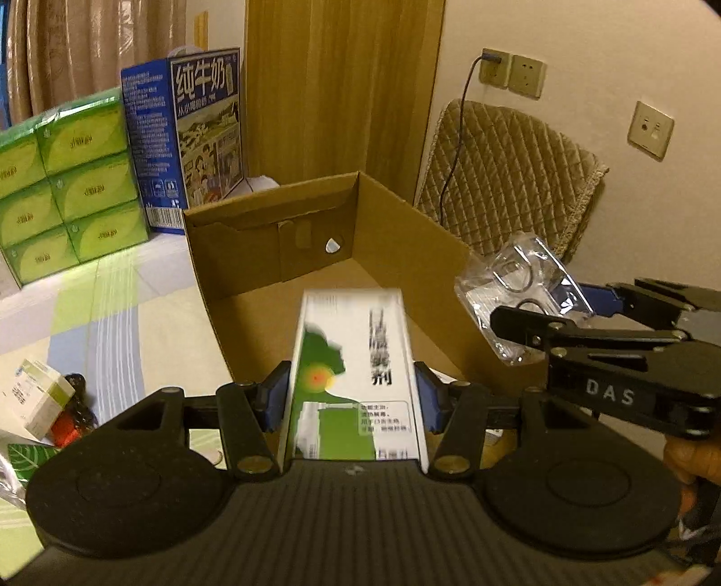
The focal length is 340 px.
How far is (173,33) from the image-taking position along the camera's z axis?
0.853m

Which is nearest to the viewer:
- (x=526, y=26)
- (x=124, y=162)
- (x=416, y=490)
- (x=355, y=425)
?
(x=416, y=490)

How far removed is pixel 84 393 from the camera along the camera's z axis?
0.247m

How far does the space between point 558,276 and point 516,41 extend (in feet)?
2.106

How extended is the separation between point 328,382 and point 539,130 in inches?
24.91

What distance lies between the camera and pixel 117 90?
298 mm

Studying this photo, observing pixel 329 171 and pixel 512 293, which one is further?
pixel 329 171

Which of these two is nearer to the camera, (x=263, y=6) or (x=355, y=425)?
(x=355, y=425)

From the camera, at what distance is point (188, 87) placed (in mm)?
353

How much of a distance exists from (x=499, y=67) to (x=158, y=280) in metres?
0.753

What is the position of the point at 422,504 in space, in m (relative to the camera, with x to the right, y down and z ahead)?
(0.012, 0.039, 0.051)

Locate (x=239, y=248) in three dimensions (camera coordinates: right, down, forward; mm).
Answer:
(-122, -41, 339)

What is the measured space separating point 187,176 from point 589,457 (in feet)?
1.647

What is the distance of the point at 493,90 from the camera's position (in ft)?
1.984

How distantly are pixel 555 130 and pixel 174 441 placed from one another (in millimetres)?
685

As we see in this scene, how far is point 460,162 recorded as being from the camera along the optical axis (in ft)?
2.254

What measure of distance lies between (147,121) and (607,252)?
2.641ft

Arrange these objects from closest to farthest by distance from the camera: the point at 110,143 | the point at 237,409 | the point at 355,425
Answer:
the point at 237,409 < the point at 355,425 < the point at 110,143

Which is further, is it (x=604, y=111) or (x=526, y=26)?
(x=526, y=26)

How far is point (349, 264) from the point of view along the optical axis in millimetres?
435

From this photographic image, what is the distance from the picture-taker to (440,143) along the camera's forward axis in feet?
2.326

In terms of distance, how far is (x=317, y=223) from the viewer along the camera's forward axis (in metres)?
0.375

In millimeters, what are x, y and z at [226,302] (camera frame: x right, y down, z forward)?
(-146, 17, 364)
